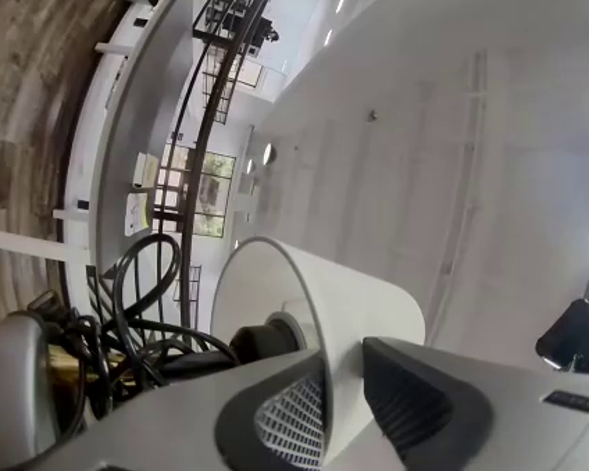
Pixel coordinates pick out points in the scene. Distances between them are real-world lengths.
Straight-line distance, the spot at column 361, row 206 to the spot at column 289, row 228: 3.1 meters.
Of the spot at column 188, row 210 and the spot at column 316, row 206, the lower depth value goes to the spot at column 188, row 210.
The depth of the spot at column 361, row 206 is 3.6 meters.
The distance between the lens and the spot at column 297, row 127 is 5.7 meters.
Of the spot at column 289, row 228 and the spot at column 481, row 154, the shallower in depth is the spot at column 481, row 154.
